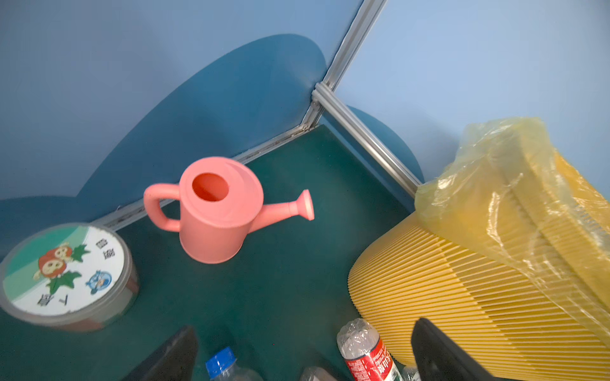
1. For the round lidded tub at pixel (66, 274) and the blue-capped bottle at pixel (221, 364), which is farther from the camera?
the blue-capped bottle
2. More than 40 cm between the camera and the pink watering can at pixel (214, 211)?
no
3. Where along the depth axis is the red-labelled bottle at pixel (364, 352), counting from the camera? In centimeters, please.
28.7 cm
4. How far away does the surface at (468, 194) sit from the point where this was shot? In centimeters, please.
20.9 cm
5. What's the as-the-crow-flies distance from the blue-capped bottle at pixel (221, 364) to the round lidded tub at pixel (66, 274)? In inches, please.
6.5 in
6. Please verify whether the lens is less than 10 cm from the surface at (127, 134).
no
